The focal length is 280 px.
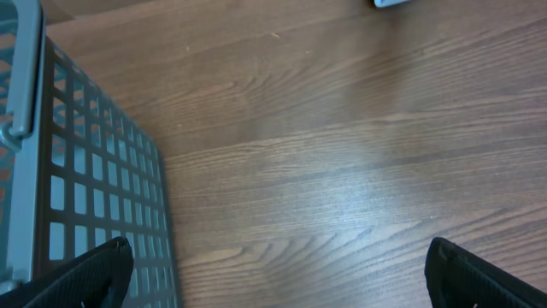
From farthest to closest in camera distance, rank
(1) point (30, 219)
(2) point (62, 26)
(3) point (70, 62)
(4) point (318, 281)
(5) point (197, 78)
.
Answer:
1. (2) point (62, 26)
2. (5) point (197, 78)
3. (4) point (318, 281)
4. (3) point (70, 62)
5. (1) point (30, 219)

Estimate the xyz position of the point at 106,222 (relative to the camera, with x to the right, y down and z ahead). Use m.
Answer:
(-0.154, 0.062, 0.252)

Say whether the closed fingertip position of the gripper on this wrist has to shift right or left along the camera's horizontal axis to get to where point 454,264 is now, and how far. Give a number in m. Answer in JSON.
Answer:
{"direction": "right", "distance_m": 0.051}

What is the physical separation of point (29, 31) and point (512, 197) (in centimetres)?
55.2

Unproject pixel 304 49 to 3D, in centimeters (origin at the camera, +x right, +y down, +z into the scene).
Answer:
(5.4, -18.9, 49.8)

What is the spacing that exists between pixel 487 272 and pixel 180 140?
0.46 metres

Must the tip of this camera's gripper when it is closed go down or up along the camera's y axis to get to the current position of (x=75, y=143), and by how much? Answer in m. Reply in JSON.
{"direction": "up", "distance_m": 0.044}

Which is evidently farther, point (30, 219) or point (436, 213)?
point (436, 213)

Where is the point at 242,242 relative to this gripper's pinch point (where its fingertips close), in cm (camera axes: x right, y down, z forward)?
(-4.6, 9.5, 31.1)

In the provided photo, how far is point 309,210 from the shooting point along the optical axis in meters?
0.41

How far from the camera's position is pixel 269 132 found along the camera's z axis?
456 mm

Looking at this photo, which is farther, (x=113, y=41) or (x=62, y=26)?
(x=62, y=26)

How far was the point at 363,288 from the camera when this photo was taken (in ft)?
1.19

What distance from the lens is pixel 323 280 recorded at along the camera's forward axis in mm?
374

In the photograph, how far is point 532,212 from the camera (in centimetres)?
36.1

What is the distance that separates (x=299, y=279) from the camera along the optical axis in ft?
1.24

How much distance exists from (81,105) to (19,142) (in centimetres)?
9.6

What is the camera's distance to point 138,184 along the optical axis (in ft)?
1.09

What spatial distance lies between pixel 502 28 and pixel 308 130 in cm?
36.1

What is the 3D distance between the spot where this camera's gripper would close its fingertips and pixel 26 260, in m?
0.16

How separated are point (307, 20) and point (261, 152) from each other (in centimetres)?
27.2

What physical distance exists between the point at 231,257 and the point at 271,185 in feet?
0.40

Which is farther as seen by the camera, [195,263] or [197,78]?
[197,78]

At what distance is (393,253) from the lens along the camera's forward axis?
0.37 m

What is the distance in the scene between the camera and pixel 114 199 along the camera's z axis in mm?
274

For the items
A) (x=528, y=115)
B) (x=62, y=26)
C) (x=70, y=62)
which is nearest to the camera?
(x=70, y=62)

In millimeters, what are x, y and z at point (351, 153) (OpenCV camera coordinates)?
(117, -2, 424)
